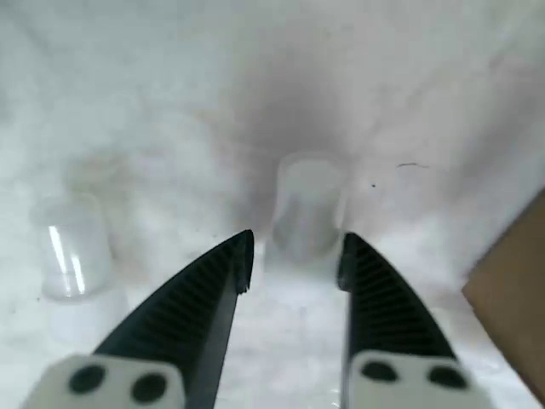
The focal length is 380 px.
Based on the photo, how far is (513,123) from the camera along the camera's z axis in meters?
0.14

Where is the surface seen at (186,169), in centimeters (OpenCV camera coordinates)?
(-3.3, -1.3, 13.9)

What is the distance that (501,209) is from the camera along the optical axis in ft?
0.50

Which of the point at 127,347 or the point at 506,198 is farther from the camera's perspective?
the point at 506,198

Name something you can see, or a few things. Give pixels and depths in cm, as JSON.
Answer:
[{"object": "small pale cylinder", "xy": [306, 213], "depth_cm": 13.6}]

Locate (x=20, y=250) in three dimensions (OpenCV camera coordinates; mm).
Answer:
(-107, 19, 158)

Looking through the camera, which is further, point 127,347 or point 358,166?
point 358,166

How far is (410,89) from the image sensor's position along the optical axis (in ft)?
0.42

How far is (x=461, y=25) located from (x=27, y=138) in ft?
0.48

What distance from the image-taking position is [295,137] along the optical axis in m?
0.13

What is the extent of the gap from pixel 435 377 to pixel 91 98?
0.12 metres

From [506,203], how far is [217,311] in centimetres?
12.1

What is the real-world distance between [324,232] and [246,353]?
0.291 feet

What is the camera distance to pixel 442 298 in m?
0.17

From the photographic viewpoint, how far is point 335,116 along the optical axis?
0.422ft

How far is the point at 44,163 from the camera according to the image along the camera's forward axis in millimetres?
136

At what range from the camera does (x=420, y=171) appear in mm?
143

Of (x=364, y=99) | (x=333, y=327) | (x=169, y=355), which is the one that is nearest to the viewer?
(x=169, y=355)
